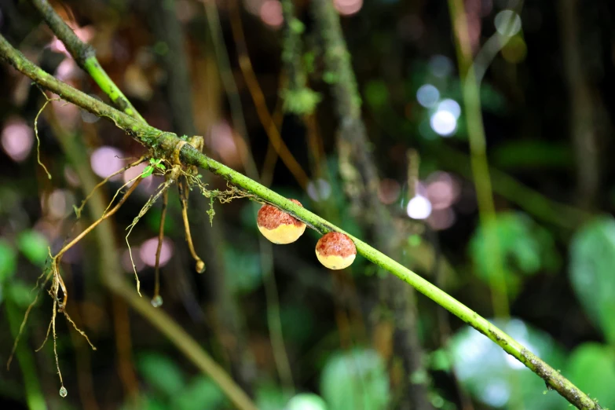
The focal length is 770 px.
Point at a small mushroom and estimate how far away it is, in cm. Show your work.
Position in the image: (280, 225)
Endpoints: (258, 215), (302, 233)
Size in the image = sqrt((302 - 258)**2 + (233 - 215)**2) = 48 px
Real size ~ 1.5 cm
Distance from the camera = focal length * real size / size in the image = 770 * 1.5 / 48 = 24.1 cm
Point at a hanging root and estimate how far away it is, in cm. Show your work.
Position in the image: (141, 214)
Endpoints: (137, 291), (173, 169)
Size in the image = sqrt((173 - 137)**2 + (291 - 169)**2) = 127 px
Real size ~ 3.9 cm
Distance from the camera = focal length * real size / size in the image = 770 * 3.9 / 127 = 23.6 cm
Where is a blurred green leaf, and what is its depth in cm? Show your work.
Position in the image: (506, 369)
Endpoints: (449, 347), (565, 400)
Size in the image = sqrt((565 - 449)**2 + (400 - 347)**2) = 128 px
Real size ~ 7.3 cm
Distance from the camera = focal length * real size / size in the image = 770 * 7.3 / 128 = 43.9 cm
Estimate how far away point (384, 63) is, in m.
0.57
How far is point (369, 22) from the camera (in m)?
0.56
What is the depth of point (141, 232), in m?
0.56
